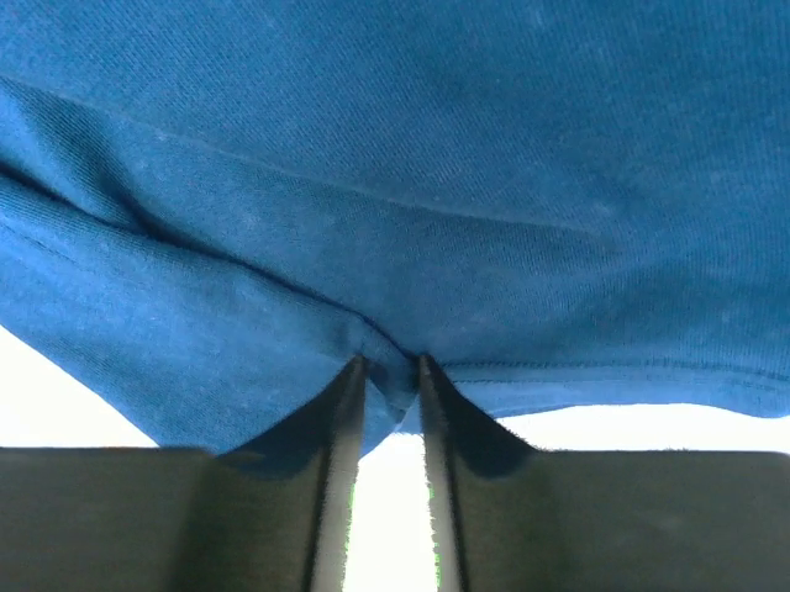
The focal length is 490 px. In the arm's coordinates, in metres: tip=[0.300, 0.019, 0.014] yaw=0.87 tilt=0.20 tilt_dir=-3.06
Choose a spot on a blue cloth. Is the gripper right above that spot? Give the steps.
Blue cloth: pixel (527, 191)
Where the gripper would land: (390, 363)
Offset right in the picture ≈ 0.029 m
Offset up in the picture ≈ 0.070 m
Picture right, in the arm's axes = (cos(yaw), sin(yaw)) = (cos(0.87), sin(0.87)) = (0.645, 0.764)
Picture up, in the arm's axes = (-sin(yaw), cos(yaw)) = (-0.764, 0.645)
Move = offset right × picture right + offset up × picture up = 0.029 × (0.645, 0.764) + 0.070 × (-0.764, 0.645) = (-0.035, 0.067) m
New position = tip + move = (0.300, 0.019) + (-0.035, 0.067) = (0.265, 0.086) m
Distance to move = √((-0.035)² + 0.067²) = 0.076 m
Lined up (within 0.02 m)? 0.076 ≥ 0.02, so no
